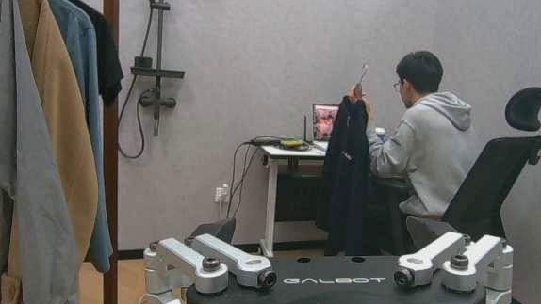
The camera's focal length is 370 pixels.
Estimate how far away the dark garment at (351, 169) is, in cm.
162.5
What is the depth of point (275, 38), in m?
2.31
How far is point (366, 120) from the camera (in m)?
1.57
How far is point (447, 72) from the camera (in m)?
2.50
